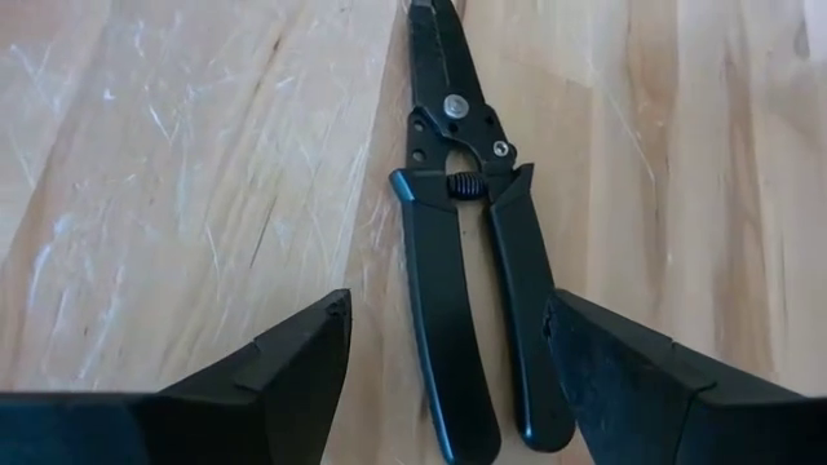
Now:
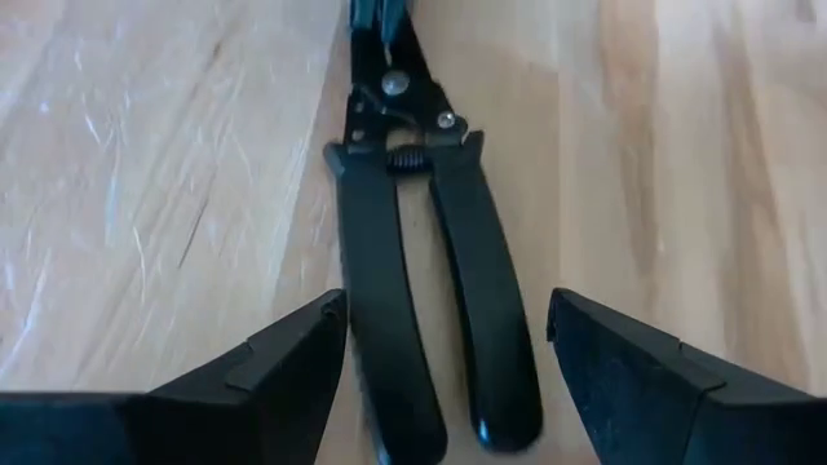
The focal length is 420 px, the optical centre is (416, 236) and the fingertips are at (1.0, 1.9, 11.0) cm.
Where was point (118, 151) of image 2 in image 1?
[185, 146]
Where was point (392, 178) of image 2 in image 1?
[452, 200]
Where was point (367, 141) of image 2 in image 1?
[429, 161]
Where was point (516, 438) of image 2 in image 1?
[559, 438]
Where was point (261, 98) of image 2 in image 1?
[322, 99]
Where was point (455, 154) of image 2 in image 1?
[507, 181]
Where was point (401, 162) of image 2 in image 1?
[461, 189]
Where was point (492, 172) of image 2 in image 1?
[536, 193]
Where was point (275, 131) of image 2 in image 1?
[337, 133]
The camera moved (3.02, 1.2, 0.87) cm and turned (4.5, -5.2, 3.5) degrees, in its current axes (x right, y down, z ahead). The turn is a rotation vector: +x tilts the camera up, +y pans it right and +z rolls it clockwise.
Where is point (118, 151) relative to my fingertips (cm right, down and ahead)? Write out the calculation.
Same point in image 1: (185, 146)
Lens distortion: small
Without the rotation = (185, 146) rotated by (-4.5, 5.2, -3.5) degrees = (231, 195)
Parallax in x = 231 - 118 = 113 px
Pixels from centre = 231 - 416 = -185 px
Depth = (focal length * move right - pixels from centre * move ahead) / parallax = (420 * 3.02 - (-185) * 0.87) / 113 = (1268.4 - (-160.95)) / 113 = 1429.35 / 113 = 12.6 cm
Right of the camera = (x - centre x) * depth / focal length = (118 - 416) * 12.6 / 420 = -8.9 cm
Down from the camera = (y - centre y) * depth / focal length = (151 - 236) * 12.6 / 420 = -2.5 cm
Offset = (right, down, depth) - fingertips = (-8.9, -2.5, 12.6) - (1.0, 1.9, 11.0) = (-9.9, -4.4, 1.6) cm
Is that point where the fingertips would close? no
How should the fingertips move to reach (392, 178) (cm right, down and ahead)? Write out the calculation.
Same point in image 1: (452, 200)
Lens distortion: small
Without the rotation = (452, 200) rotated by (-4.5, 5.2, -3.5) degrees = (489, 230)
Parallax in x = 489 - 392 = 97 px
Pixels from centre = 489 - 416 = 73 px
Depth = (focal length * move right - pixels from centre * move ahead) / parallax = (420 * 3.02 - 73 * 0.87) / 97 = (1268.4 - 63.51) / 97 = 1204.89 / 97 = 12.4 cm
Right of the camera = (x - centre x) * depth / focal length = (392 - 416) * 12.4 / 420 = -0.7 cm
Down from the camera = (y - centre y) * depth / focal length = (178 - 236) * 12.4 / 420 = -1.7 cm
Offset = (right, down, depth) - fingertips = (-0.7, -1.7, 12.4) - (1.0, 1.9, 11.0) = (-1.7, -3.6, 1.4) cm
Is that point where the fingertips would close? no
